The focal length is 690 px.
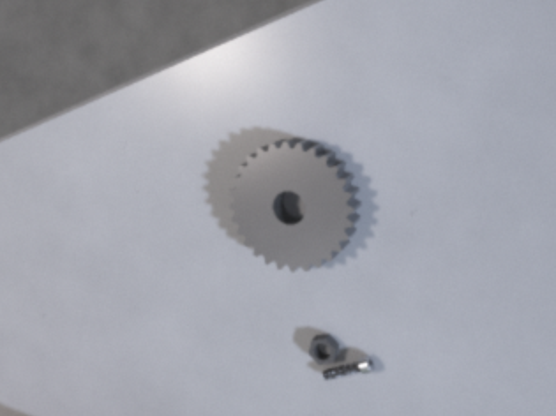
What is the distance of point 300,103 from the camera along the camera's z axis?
0.785 ft

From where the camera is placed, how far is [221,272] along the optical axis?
268 mm

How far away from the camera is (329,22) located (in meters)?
0.23

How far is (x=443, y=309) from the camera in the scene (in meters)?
0.24

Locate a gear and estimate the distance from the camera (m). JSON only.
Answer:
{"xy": [318, 198], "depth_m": 0.235}

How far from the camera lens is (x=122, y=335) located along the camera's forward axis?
29.5 cm

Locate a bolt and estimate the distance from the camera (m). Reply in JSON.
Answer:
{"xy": [348, 369], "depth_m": 0.251}

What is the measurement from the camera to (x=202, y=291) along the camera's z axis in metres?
0.27

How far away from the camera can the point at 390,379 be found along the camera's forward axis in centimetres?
25.1

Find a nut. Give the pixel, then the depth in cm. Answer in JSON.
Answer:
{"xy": [318, 353], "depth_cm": 25.7}
